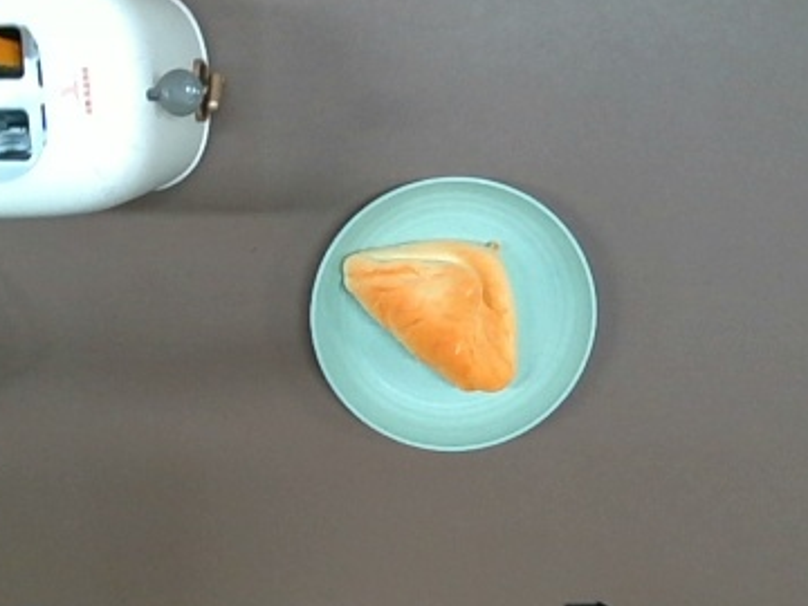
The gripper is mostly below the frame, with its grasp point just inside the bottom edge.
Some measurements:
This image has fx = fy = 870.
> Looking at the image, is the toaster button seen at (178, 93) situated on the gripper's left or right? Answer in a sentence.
In this image, the toaster button seen at (178, 93) sits on the gripper's left.
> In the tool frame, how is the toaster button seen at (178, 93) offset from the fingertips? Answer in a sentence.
The fingertips will meet the toaster button seen at (178, 93) after a gripper-frame move of 3.7 inches to the left, 4.9 inches up and 12.4 inches forward.
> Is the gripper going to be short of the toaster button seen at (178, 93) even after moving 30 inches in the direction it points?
no
